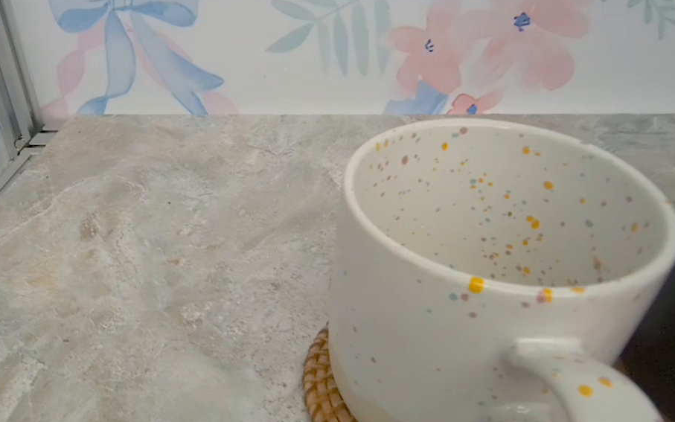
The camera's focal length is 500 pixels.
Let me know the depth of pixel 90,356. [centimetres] Approx. 22.3 centimeters.
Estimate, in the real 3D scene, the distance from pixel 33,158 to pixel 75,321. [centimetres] Approx. 19.6 centimeters.
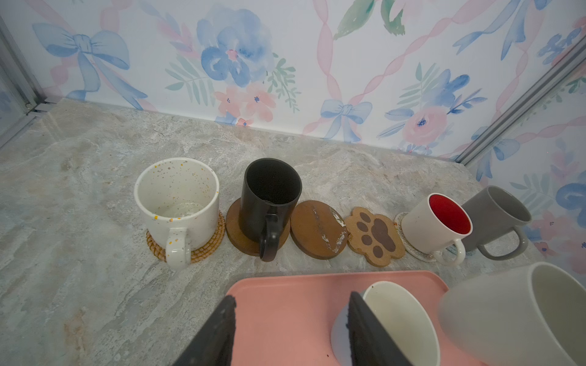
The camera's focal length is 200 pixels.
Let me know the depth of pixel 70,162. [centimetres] Approx. 33.3 centimeters.
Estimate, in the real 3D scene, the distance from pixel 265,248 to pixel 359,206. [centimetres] Approx. 26.2 centimeters.
